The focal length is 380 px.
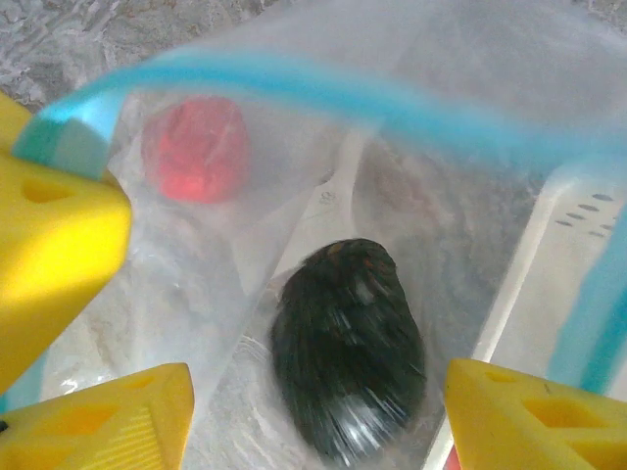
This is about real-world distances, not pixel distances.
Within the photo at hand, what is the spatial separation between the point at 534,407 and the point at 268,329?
0.656ft

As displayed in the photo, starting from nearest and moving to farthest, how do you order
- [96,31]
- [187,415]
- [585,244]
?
[187,415] → [585,244] → [96,31]

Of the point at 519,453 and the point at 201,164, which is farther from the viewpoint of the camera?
the point at 201,164

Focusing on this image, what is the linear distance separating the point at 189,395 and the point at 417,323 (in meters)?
0.163

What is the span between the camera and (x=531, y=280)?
21.0 centimetres

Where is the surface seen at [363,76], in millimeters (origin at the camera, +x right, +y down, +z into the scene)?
(33, -108, 260)

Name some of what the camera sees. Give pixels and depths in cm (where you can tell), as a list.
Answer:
- red toy food (195,148): 23.0 cm
- dark toy food (348,362)

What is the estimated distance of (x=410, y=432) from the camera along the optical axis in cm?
22.0

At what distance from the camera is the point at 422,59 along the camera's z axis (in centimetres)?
24.9

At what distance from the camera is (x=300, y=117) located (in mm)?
270

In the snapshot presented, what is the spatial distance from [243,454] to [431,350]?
0.459ft

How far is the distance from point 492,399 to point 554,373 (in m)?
0.166

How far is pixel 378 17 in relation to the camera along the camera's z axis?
0.863 ft

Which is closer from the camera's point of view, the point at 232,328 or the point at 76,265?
the point at 76,265

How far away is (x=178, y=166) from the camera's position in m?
0.230

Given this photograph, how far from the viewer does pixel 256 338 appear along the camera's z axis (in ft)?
0.842

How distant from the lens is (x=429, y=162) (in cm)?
23.9

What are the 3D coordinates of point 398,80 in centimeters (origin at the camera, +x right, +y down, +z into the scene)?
(5.5, -10.3, 25.2)
